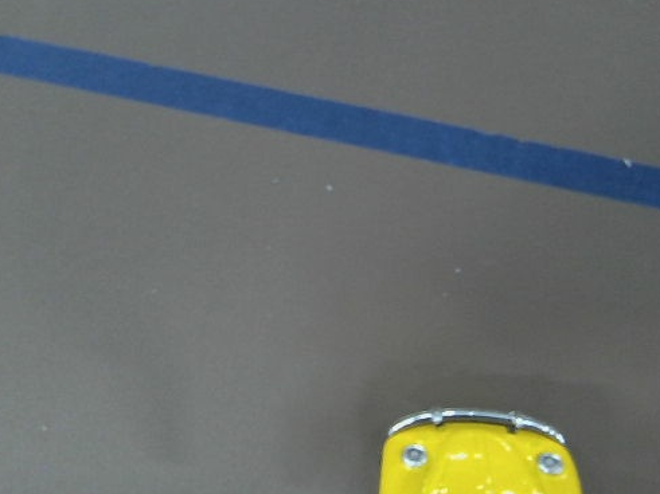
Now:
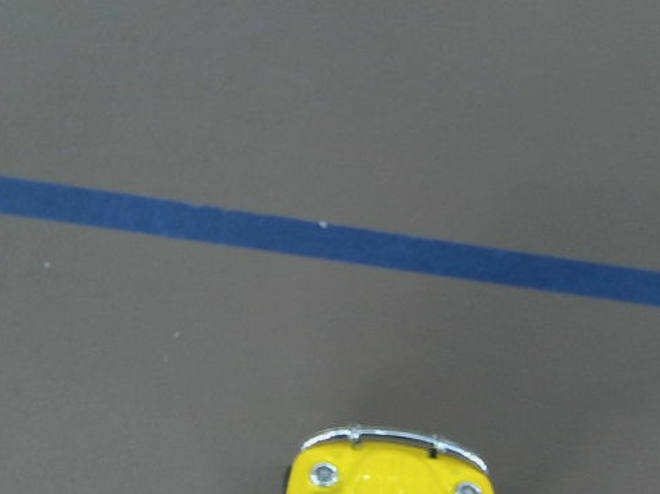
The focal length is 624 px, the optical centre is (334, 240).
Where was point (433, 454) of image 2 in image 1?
moved
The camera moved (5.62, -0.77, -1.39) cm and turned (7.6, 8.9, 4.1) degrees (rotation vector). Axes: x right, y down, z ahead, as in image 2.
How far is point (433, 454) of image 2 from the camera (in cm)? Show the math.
Match in image 1: it moved, so can't triangulate
Depth by eye: about 13.9 cm
